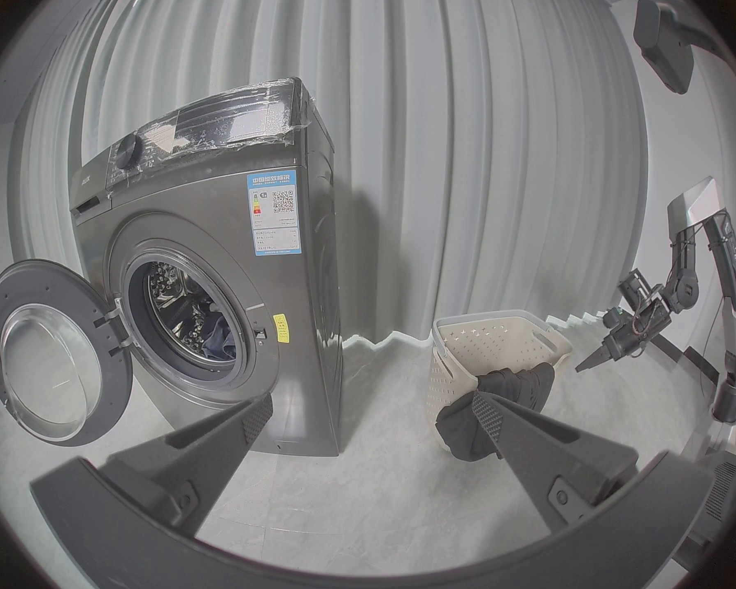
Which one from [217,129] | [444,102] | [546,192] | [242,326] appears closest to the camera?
[217,129]

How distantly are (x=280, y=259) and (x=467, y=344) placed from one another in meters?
0.620

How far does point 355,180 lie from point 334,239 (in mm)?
344

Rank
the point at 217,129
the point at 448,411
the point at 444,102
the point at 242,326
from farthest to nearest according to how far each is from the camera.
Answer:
the point at 444,102 > the point at 448,411 > the point at 242,326 > the point at 217,129

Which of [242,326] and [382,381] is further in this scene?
[382,381]

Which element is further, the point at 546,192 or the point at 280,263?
the point at 546,192

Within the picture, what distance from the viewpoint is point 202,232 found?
25.7cm

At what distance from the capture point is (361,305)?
0.998 metres

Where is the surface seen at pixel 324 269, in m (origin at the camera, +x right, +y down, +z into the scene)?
(-0.084, -0.048, 0.409)

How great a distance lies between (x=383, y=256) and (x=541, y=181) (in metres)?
0.857

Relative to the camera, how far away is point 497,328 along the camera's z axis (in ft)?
2.123

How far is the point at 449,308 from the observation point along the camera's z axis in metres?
1.018

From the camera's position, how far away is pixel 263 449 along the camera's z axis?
50.8cm

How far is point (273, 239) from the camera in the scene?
0.877ft

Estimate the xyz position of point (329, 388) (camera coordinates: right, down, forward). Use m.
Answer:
(-0.084, 0.203, 0.434)

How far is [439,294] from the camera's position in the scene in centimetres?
102.1

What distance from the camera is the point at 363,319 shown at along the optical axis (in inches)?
39.99

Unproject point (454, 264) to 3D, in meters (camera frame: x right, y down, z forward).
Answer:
(0.395, -0.136, 0.929)

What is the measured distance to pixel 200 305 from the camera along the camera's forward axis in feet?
2.103

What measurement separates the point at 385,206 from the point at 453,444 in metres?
0.781

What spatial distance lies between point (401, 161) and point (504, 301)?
0.904 m

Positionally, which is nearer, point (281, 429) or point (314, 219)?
point (314, 219)

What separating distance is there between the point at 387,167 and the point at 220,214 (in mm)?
650
